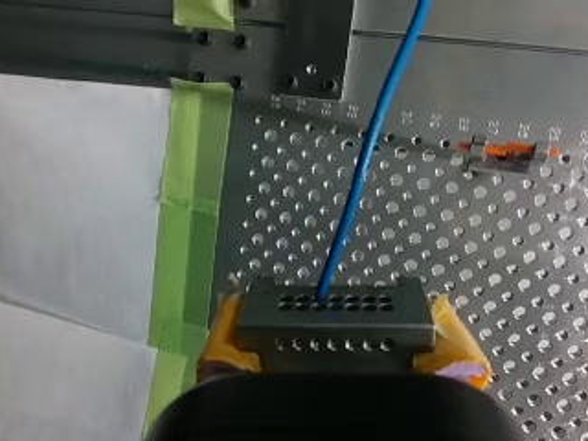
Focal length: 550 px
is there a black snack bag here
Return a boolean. False
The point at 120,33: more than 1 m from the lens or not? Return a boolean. False
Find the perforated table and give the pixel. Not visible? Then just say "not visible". 579,276
